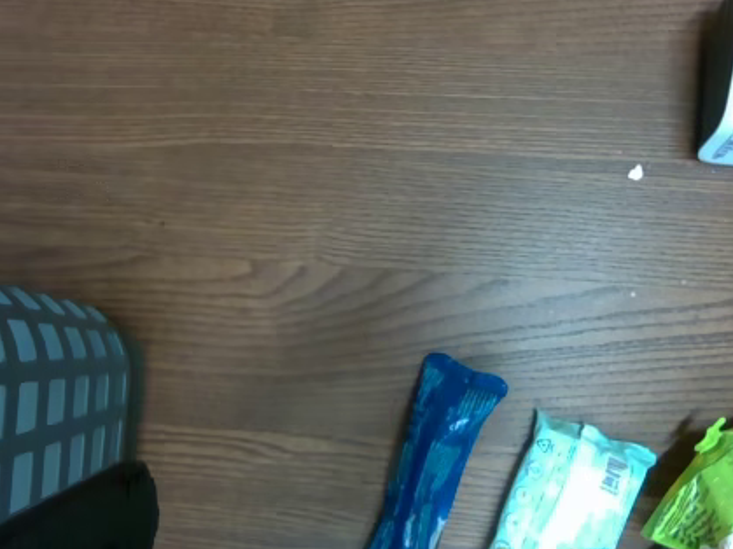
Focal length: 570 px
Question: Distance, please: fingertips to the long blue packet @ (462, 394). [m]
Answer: About 0.28 metres

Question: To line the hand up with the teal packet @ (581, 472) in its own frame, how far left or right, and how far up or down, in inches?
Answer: 3 inches to the right and 8 inches down

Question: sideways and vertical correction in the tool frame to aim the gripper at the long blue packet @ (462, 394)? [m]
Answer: 0.01 metres to the right and 0.15 metres down

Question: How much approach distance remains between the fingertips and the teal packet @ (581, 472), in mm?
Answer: About 213 millimetres

